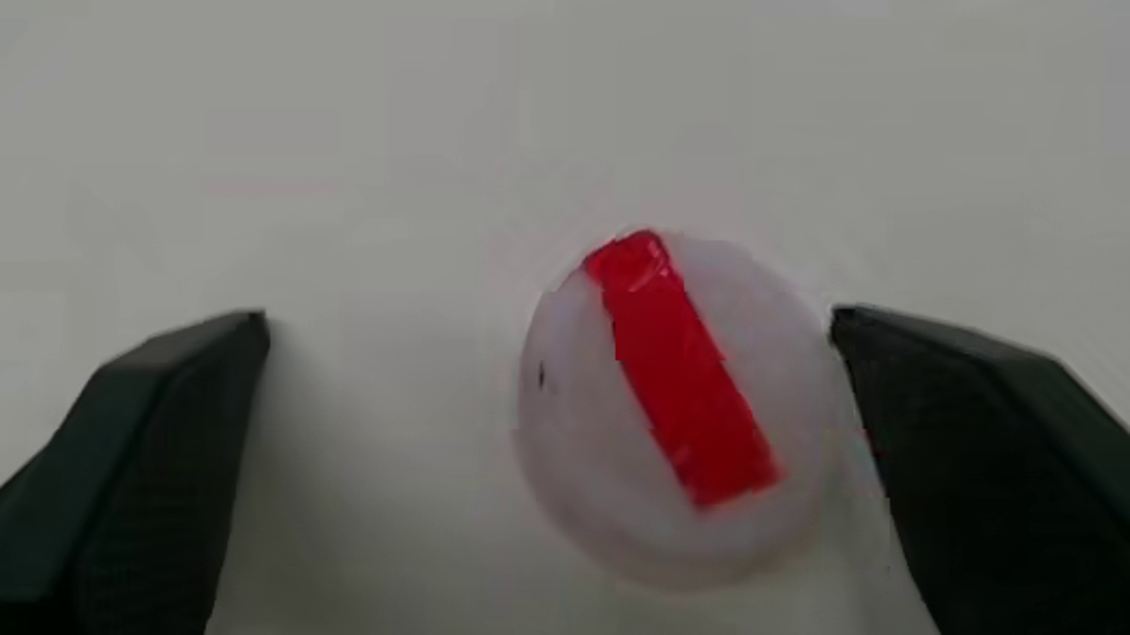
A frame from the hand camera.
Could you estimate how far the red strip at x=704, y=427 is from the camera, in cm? 8.5 centimetres.
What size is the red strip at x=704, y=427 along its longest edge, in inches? 1.2 inches.
